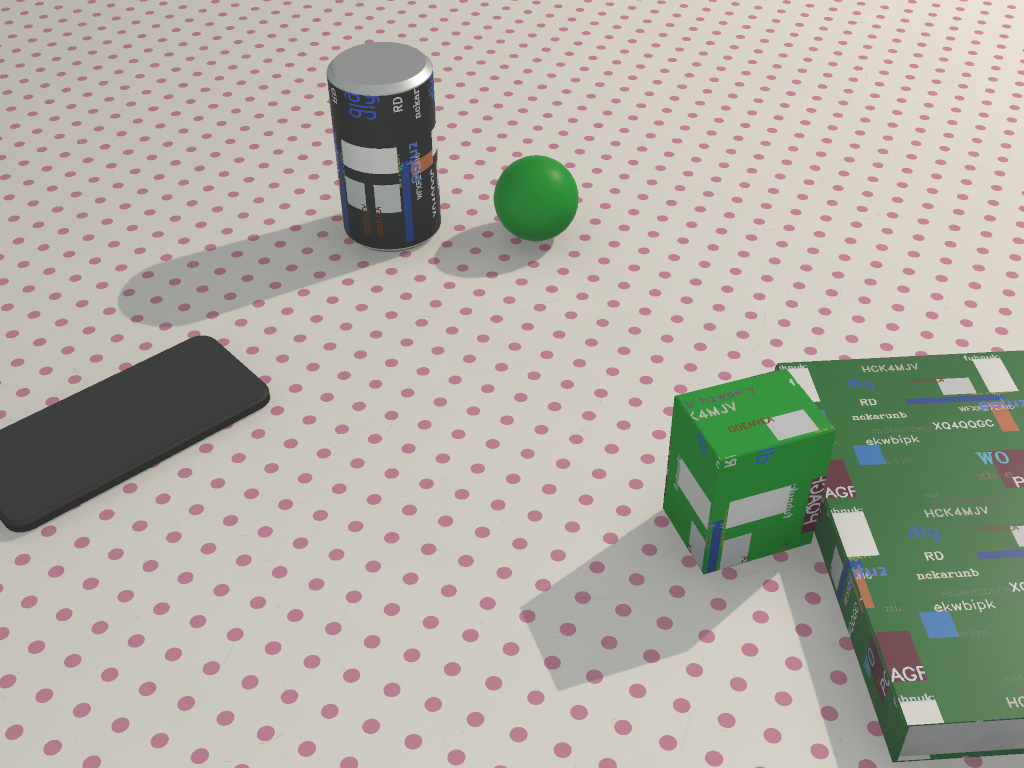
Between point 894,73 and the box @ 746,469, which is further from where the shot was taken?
Point 894,73, I'd say.

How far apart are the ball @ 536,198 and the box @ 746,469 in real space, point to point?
They're about 28.8 cm apart.

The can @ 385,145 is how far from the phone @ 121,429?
They're about 23.6 cm apart.

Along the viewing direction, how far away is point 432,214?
It's roughly 83.0 cm from the lens.

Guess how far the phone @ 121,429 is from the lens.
Depth: 69.4 cm.

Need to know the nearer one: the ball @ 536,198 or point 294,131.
The ball @ 536,198 is closer.

